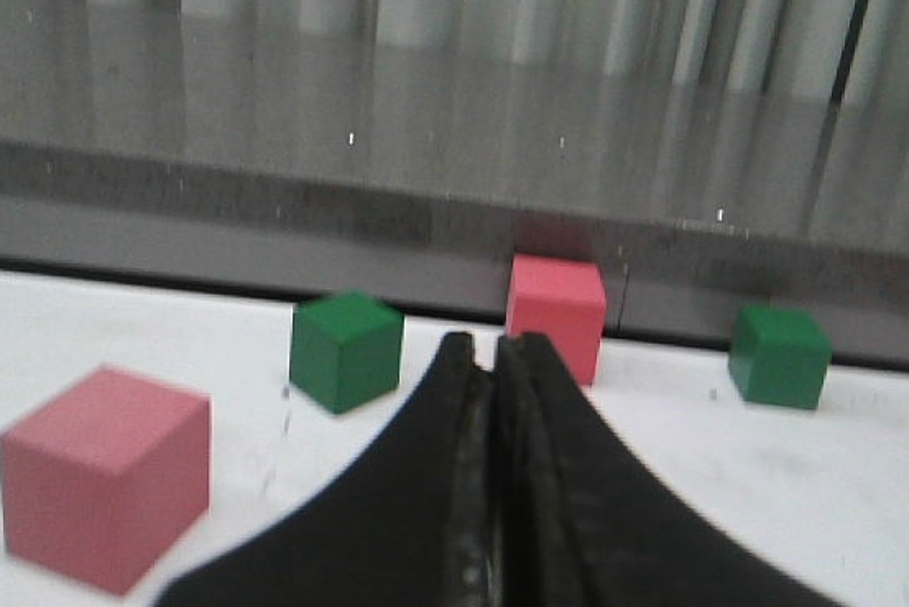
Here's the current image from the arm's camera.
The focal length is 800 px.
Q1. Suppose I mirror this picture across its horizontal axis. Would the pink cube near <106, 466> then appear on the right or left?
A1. left

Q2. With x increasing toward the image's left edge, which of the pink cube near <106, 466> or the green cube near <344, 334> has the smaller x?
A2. the green cube

